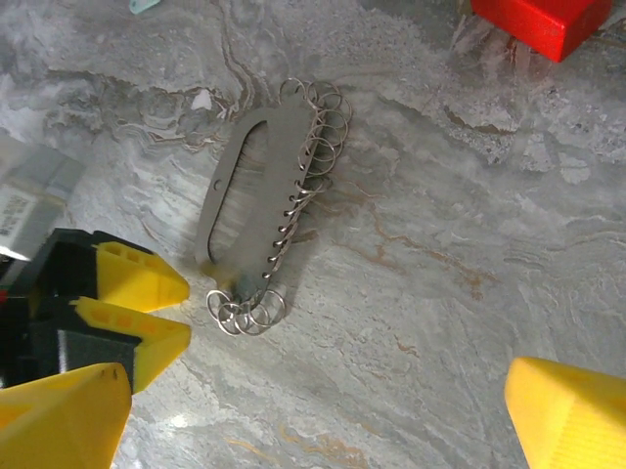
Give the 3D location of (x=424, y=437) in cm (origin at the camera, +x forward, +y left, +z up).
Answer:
(18.7, -5.4, -10.0)

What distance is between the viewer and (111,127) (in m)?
0.35

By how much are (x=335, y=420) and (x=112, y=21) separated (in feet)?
1.37

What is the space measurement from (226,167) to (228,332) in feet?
0.38

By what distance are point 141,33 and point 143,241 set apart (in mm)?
203

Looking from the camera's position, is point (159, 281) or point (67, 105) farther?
point (67, 105)

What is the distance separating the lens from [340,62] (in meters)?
0.25

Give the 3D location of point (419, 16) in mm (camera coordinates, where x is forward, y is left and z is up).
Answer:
(231, -64, 133)

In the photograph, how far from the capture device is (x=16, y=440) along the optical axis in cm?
6.2

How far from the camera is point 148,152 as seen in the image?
0.32 metres

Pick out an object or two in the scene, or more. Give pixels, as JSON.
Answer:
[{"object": "keyring", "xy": [227, 205]}]

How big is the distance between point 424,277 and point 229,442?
0.513 ft

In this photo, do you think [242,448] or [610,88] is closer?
[610,88]

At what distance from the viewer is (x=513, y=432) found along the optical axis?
0.17 m

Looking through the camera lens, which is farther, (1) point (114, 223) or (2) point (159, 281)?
(1) point (114, 223)

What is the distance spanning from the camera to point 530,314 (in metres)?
0.18

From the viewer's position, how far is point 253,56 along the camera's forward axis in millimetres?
285

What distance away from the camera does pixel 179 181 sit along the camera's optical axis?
0.30 metres
